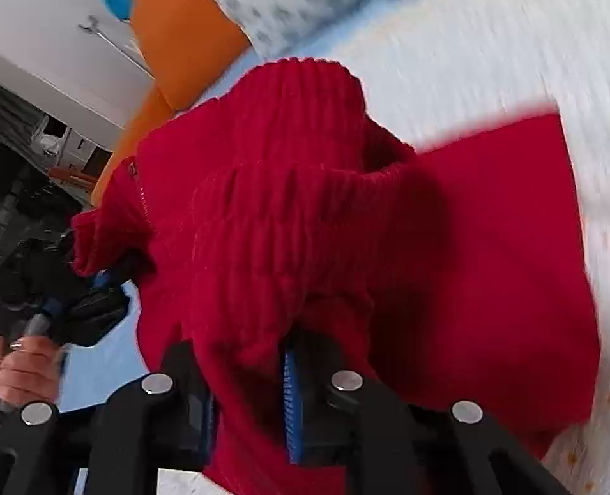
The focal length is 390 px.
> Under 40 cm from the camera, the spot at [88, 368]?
No.
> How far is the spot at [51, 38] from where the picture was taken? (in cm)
114.3 cm.
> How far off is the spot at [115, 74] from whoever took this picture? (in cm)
132.6 cm.
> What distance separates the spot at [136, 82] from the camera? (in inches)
54.4 in.
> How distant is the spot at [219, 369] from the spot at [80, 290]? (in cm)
27.3 cm.
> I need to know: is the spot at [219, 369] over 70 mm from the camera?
Yes.
